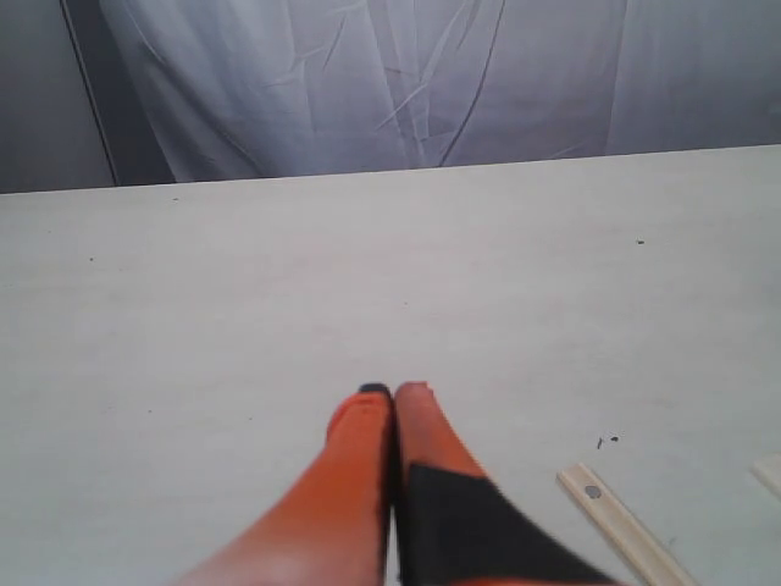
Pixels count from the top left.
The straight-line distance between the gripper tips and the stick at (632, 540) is 23.1 cm.
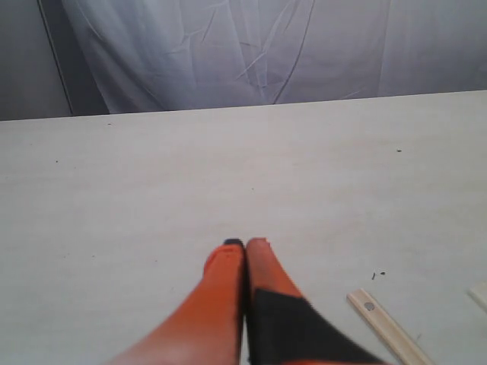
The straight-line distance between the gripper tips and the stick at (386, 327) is 23.2 cm.
